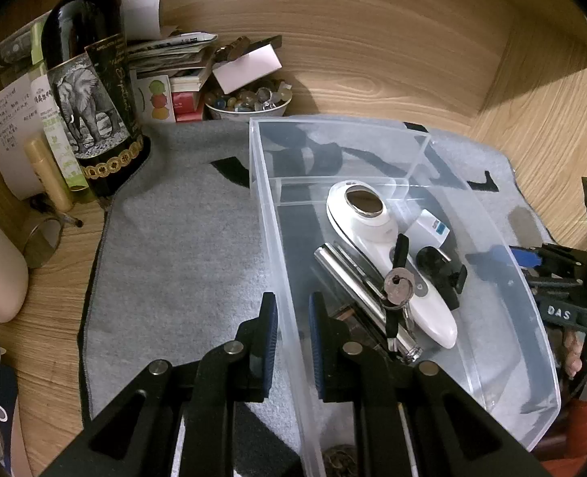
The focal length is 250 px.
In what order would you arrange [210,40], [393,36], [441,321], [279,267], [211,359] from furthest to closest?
[393,36] > [210,40] > [441,321] > [279,267] > [211,359]

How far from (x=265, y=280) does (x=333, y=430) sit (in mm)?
112

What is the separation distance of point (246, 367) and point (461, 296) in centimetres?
19.5

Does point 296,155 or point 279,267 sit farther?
point 296,155

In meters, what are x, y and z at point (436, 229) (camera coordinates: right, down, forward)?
(0.108, -0.007, 0.166)

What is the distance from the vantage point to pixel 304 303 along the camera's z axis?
16.4 cm

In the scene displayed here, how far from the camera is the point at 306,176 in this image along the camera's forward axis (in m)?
0.207

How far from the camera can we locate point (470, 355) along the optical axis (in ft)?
0.481

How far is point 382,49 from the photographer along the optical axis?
0.274 metres

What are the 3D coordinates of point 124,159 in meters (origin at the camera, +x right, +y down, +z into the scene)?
(-0.142, -0.066, 0.166)

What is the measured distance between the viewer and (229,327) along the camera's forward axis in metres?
0.148

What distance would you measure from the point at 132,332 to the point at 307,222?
160 mm

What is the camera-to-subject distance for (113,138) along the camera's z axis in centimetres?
14.5

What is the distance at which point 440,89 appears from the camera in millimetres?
330

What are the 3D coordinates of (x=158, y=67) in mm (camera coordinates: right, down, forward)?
(-126, -158, 165)

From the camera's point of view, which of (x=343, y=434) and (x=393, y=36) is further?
(x=393, y=36)

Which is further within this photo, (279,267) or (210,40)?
(210,40)

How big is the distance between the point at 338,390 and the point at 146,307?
5.61 inches

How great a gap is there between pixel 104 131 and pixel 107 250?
96 mm

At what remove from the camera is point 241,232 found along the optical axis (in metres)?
0.191

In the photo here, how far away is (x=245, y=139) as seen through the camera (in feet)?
0.796

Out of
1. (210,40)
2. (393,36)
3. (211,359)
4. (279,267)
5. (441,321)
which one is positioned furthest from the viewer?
(393,36)

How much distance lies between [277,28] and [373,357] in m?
0.358
